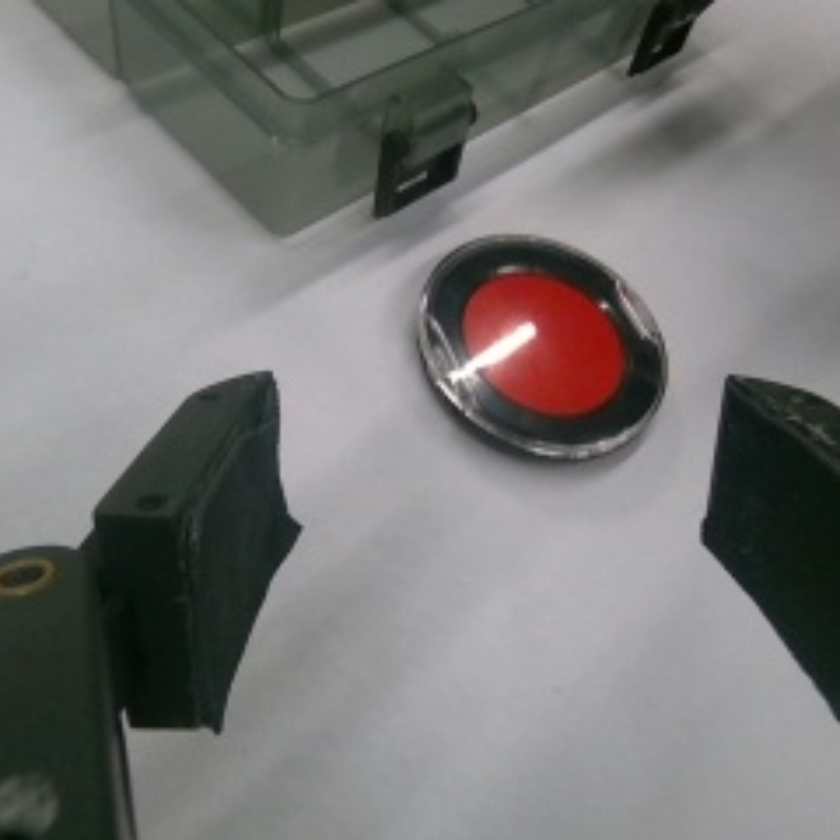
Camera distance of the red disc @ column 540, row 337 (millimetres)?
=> 179 mm, roughly.
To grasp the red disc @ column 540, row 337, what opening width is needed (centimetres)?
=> 3.9 cm
